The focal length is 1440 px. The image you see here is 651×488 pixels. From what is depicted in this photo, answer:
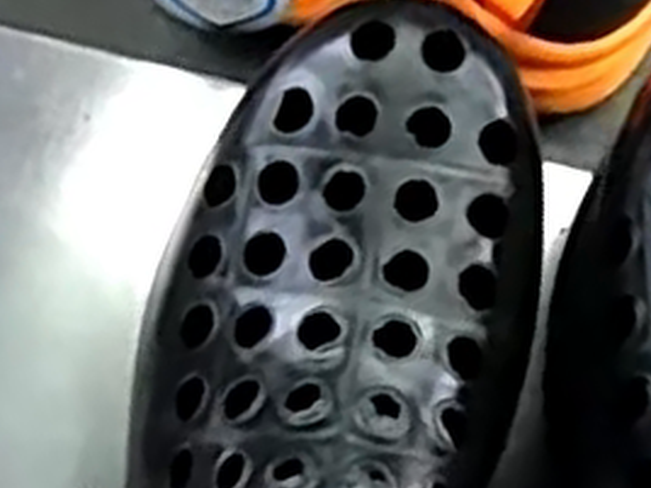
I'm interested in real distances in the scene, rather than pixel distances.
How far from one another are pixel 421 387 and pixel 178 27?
0.230 meters

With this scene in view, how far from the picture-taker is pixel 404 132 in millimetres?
310

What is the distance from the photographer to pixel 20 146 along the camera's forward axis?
46.1cm

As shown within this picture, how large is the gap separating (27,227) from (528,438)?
171mm

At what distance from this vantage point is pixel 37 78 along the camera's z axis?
46.5cm

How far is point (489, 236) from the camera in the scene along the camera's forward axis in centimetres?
30.8

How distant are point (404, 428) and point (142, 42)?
23.9 centimetres

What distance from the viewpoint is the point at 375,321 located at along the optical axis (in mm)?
297

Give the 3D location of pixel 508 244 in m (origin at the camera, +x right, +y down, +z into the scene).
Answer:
(0.039, 0.000, 0.311)

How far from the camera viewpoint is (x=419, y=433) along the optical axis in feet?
0.946

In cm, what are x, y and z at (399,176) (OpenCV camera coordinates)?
(1.6, -1.4, 30.8)

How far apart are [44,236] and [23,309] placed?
2.5 cm

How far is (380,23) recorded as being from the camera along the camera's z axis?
0.316 m

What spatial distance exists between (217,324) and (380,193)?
0.149ft

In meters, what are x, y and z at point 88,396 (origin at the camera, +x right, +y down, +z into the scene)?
(-0.073, 0.047, 0.439)

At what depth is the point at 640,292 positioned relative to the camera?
28.7 centimetres

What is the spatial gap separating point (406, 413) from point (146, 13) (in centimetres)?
24.3

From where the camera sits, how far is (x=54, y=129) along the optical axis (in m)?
0.463
